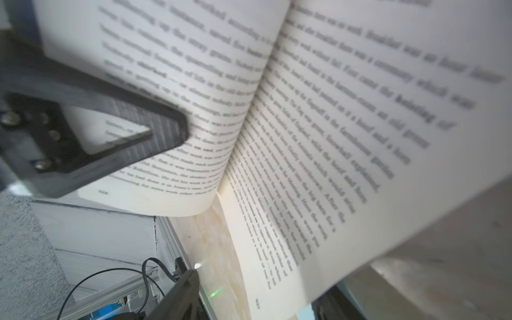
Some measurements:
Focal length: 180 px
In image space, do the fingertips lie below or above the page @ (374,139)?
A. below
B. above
A. below
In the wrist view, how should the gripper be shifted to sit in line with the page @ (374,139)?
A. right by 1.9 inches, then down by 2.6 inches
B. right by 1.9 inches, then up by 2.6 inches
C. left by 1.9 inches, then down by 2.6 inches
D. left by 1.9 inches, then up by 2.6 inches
B. right by 1.9 inches, then up by 2.6 inches
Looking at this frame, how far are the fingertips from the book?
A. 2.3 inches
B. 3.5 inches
B. 3.5 inches
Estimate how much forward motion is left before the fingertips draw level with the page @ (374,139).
0.3 inches.
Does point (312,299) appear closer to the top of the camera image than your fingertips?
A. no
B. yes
A. no
